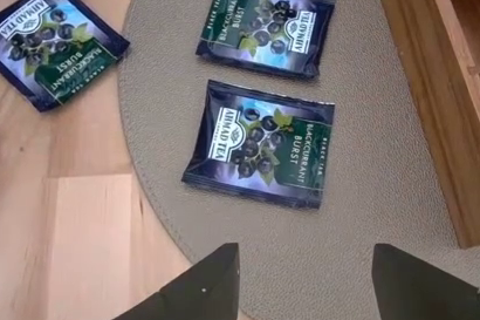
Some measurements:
1. Down or up in the picture: which way must the wooden tray at (478, 29) go to end up at the dark Blackcurrant Burst tea packet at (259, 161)?
down
2. In this view, is the dark Blackcurrant Burst tea packet located to the right of the fingertips? Write 1 for yes and 0 for no.
0
3. Can you tell me which way the gripper should slide sideways to line up with the wooden tray at (478, 29)?
right
4. Would the gripper fingertips overshoot the dark Blackcurrant Burst tea packet given a forward move of 5 cm? Write 1 for yes and 0 for no.
0
5. Would the fingertips overshoot the level of the wooden tray at (478, 29) were the gripper moved 30 cm forward along its axis? Write 1 for yes and 0 for no.
1
